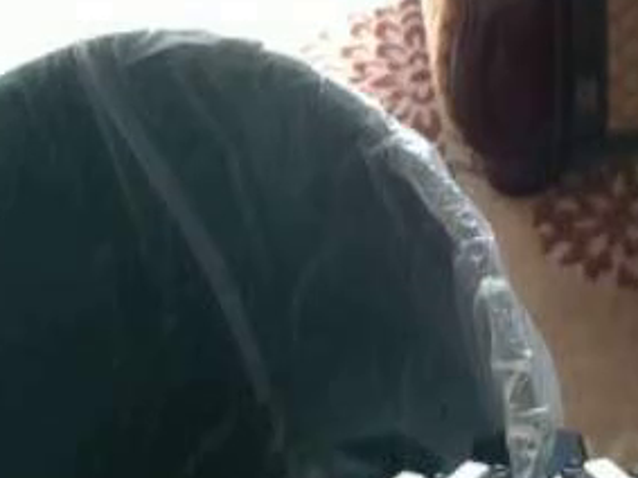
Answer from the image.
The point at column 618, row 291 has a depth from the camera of 77.1 cm.
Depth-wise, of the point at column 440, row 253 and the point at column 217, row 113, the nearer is the point at column 440, row 253.
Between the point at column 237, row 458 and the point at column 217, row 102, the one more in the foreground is the point at column 217, row 102.
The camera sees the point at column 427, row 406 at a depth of 24.1 cm.
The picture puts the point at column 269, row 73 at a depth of 24.2 cm.
